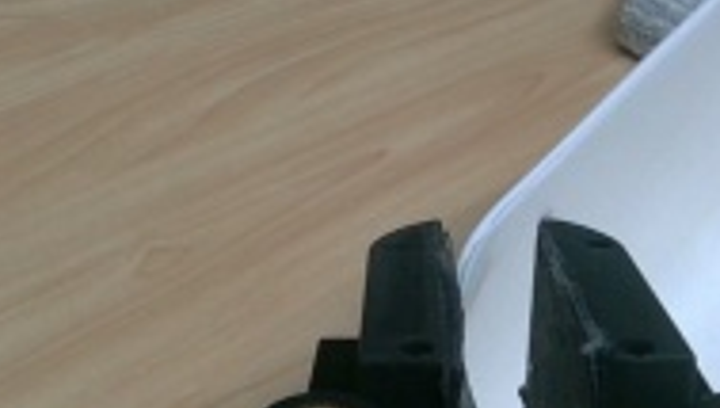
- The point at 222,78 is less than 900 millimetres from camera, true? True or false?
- True
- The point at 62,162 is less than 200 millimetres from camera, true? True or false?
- False
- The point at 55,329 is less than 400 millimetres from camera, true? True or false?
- True
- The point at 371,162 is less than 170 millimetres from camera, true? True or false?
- False
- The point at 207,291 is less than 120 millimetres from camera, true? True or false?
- False
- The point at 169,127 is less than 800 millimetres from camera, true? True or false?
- True
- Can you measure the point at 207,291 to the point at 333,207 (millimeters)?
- It's about 60 millimetres.
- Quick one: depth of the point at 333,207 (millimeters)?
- Around 318 millimetres.
